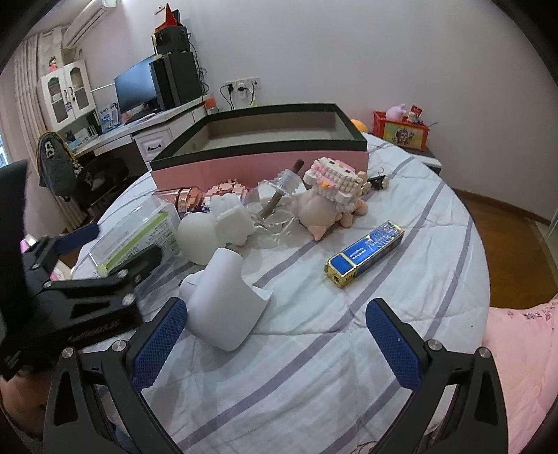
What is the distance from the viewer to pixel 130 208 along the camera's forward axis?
0.896 feet

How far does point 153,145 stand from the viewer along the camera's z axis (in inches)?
40.26

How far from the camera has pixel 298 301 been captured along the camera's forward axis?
0.152 meters

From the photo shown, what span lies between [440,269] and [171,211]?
9.50 inches

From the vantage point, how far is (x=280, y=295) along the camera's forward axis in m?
0.157

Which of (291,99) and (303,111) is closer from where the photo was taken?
(303,111)

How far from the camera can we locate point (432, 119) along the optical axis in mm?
983

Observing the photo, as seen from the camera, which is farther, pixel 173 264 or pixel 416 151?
pixel 416 151

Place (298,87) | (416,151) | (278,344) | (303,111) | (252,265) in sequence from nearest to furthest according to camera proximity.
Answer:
(278,344) → (252,265) → (303,111) → (416,151) → (298,87)

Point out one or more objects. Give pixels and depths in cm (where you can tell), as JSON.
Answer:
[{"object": "pink quilt", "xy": [523, 349]}, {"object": "white striped sheet", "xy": [314, 349], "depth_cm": 12.4}, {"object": "red box", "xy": [401, 129], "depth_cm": 95.6}, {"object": "stopper", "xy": [269, 208], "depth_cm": 19.8}, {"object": "monitor", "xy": [136, 87], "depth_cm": 107.6}, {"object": "brick-built toy", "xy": [335, 185], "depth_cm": 16.5}]

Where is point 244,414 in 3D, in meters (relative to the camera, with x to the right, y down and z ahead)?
(-0.018, 0.105, 0.096)

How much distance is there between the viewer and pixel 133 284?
0.375 feet

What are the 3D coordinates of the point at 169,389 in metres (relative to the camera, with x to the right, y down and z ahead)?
(-0.072, 0.103, 0.107)

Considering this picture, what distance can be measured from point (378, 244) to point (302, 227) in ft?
0.246

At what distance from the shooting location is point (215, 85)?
118.3cm

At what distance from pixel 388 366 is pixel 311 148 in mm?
215

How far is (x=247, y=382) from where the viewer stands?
112 mm

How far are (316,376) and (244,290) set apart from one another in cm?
7.0
